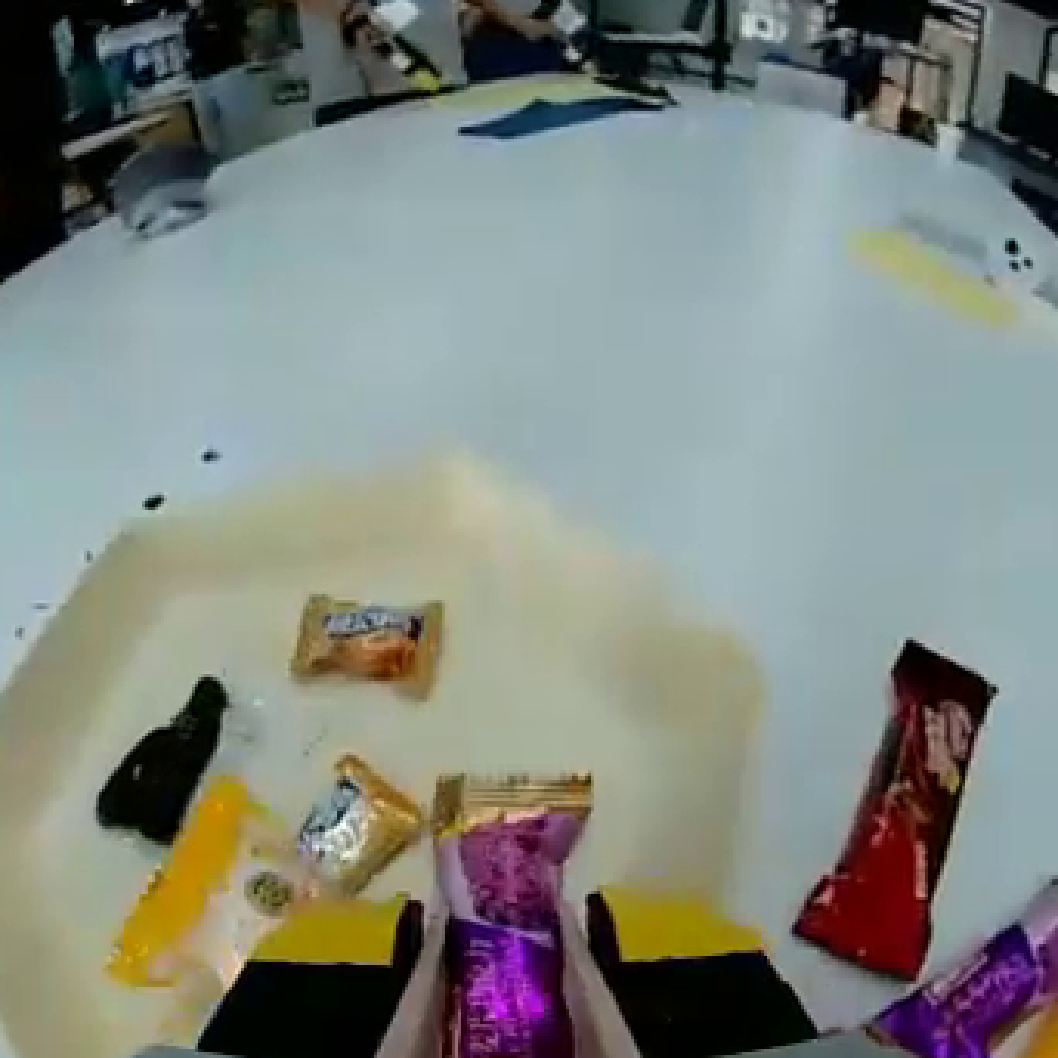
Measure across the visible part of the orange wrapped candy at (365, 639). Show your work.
True size ≈ 4.1 cm
Endpoints: (300, 629), (438, 651)
Size in pixels = √((438 - 300)² + (651 - 629)²) = 140 px
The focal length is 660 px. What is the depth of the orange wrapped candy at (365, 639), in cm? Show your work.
Depth = focal length · true size / size in pixels = 660 · 4.1 / 140 = 19.3 cm
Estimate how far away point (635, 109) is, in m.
0.85
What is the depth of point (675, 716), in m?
0.17
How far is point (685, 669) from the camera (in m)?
0.16
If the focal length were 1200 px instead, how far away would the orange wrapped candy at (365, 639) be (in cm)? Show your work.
Depth = focal length · true size / size in pixels = 1200 · 4.1 / 140 = 35.1 cm
